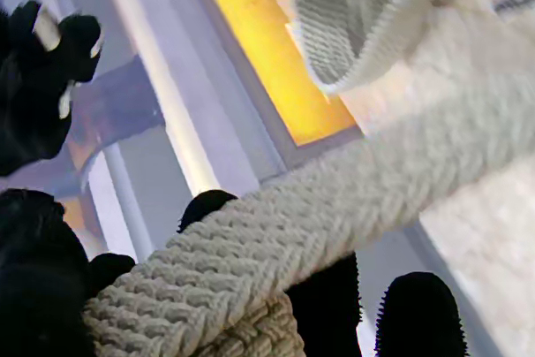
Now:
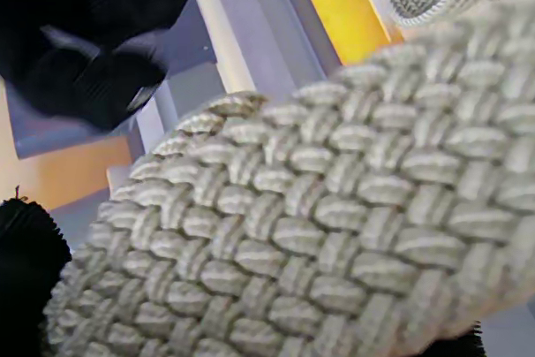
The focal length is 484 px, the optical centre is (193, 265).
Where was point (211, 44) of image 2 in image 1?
[160, 109]
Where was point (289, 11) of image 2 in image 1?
[233, 76]
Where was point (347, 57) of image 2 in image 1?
[290, 118]
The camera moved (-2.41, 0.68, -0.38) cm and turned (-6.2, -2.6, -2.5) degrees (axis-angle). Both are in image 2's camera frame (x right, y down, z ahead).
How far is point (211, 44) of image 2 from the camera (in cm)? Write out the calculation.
In image 1: (160, 109)
Lens distortion: small
With the camera's turn undone = (160, 109) rotated by (6.2, 2.6, 2.5) degrees = (189, 48)
Shift in x = 189 − 211 = -22 px
Pixels from centre = 189 − 193 = -4 px
Depth = (focal length × move right − pixels from centre × move ahead) ÷ shift = (484 × (-2.41) − (-4) × (-0.38)) ÷ (-22) = (-1166.44 − 1.52) ÷ (-22) = -1167.96 ÷ (-22) = 53.1 cm
